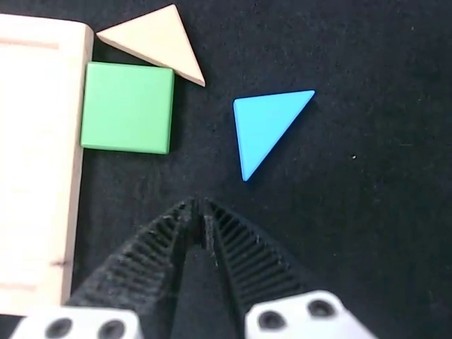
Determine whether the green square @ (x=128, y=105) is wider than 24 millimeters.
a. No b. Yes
b.
